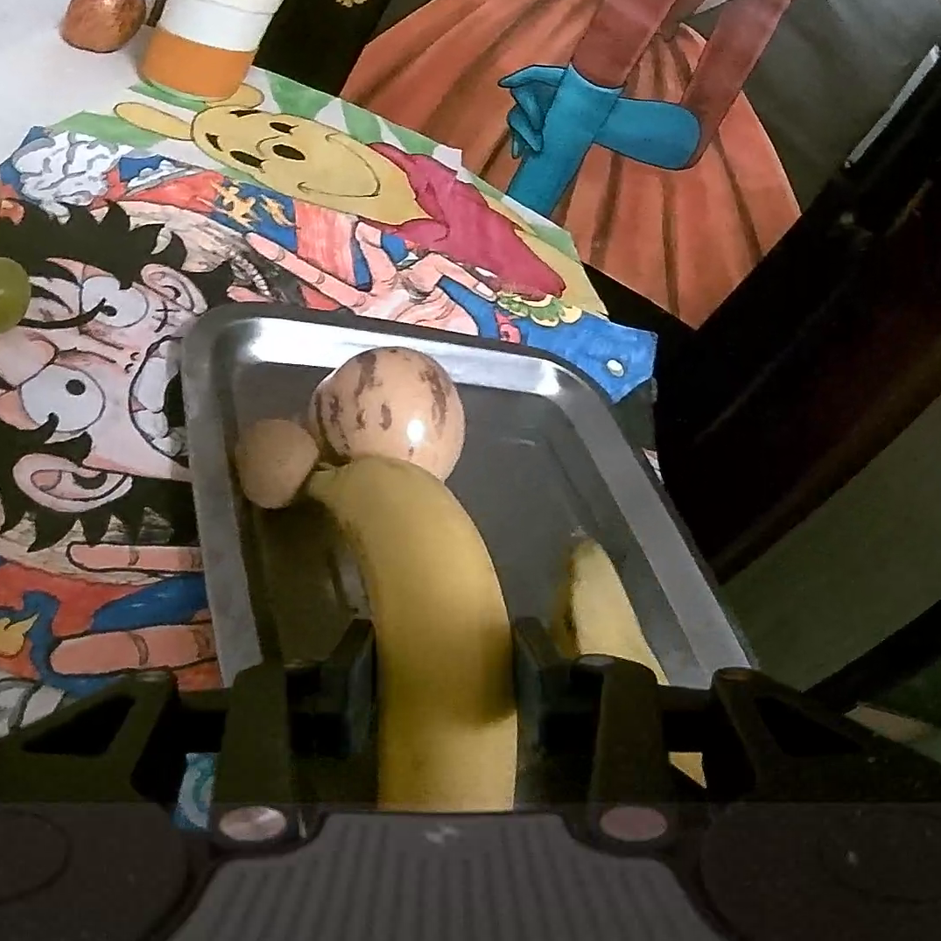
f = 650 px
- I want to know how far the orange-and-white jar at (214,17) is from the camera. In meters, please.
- 0.336 meters
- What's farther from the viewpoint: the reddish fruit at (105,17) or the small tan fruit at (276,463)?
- the reddish fruit
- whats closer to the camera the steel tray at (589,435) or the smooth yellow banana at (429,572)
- the smooth yellow banana
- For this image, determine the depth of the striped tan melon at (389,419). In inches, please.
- 7.4 inches
